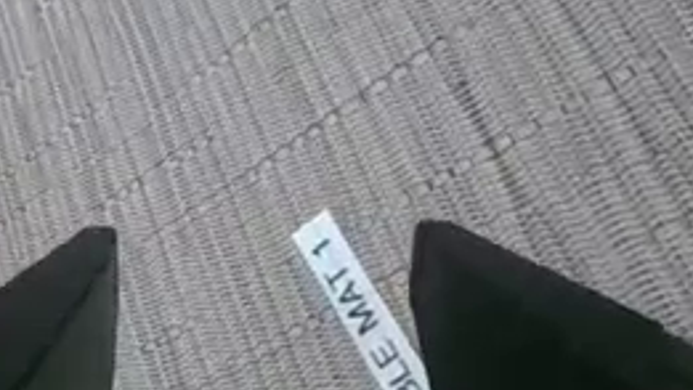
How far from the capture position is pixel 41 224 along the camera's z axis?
0.645 ft

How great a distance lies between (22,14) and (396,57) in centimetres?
10.5

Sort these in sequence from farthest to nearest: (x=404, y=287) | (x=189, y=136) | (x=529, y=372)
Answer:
(x=189, y=136) > (x=404, y=287) > (x=529, y=372)

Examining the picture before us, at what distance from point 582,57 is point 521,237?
0.094 feet

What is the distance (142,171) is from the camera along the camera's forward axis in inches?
7.10

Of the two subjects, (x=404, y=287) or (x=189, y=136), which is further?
(x=189, y=136)

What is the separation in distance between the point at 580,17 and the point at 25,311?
0.096 m

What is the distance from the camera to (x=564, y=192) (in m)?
0.137

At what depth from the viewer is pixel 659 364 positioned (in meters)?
0.075

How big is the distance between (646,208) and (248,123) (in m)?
0.072

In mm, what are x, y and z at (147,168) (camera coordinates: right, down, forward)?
(-42, -6, 180)

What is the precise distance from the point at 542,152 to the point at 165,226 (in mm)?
78

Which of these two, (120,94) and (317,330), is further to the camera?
(120,94)

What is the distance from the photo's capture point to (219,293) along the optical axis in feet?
0.555

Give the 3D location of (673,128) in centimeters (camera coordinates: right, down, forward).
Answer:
(4.4, -1.0, 13.0)

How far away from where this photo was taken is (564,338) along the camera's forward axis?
79 mm

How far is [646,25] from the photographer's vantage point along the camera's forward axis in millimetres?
132

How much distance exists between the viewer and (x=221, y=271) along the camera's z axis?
0.555 ft

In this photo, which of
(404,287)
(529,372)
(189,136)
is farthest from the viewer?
(189,136)

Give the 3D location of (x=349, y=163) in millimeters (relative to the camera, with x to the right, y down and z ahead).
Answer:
(0, -6, 156)

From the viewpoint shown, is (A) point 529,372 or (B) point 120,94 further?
(B) point 120,94

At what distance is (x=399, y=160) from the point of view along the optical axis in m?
0.151

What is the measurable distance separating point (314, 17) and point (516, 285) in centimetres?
8.4
